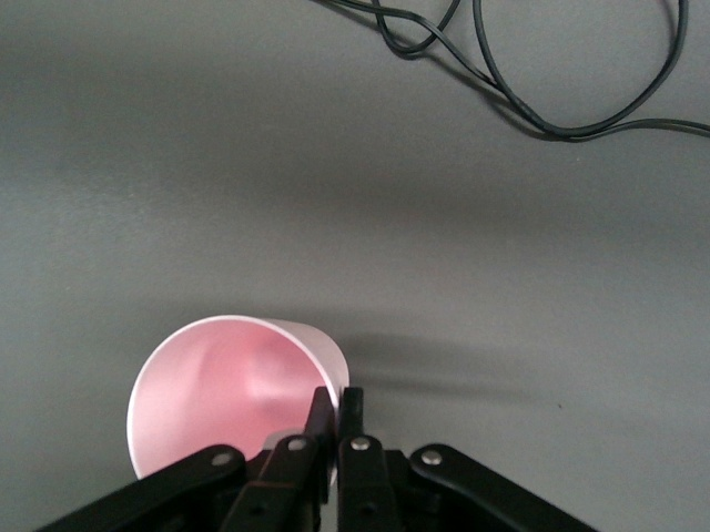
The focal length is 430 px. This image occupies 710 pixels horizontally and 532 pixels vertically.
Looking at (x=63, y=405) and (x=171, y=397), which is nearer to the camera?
(x=171, y=397)

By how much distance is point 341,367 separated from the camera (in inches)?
7.48

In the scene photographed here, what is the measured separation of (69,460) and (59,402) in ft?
0.125

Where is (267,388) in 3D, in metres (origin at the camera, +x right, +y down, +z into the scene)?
(-0.045, 0.060, 0.213)

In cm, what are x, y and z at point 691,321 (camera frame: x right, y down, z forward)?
(20.3, 3.3, 25.8)

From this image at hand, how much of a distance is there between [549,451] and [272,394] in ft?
0.576

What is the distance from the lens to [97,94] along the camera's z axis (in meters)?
0.275

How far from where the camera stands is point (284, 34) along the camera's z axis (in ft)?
0.884

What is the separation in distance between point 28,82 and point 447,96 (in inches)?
10.68

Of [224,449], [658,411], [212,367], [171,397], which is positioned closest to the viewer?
[224,449]

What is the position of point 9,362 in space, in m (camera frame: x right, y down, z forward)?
(-0.228, 0.062, 0.278)

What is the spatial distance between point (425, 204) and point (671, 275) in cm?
15.6

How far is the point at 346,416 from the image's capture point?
0.139m

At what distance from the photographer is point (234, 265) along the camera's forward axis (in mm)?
271

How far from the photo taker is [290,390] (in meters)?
0.216

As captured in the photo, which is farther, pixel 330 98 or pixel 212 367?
pixel 330 98

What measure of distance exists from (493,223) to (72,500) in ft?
1.061

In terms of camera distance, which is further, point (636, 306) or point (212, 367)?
point (636, 306)

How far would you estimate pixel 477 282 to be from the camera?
0.867 feet

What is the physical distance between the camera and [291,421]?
0.712 ft

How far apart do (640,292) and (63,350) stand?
36.6 centimetres

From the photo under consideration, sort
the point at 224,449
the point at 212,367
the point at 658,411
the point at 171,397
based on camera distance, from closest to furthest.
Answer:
1. the point at 224,449
2. the point at 171,397
3. the point at 212,367
4. the point at 658,411

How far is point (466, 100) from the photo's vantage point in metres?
0.265
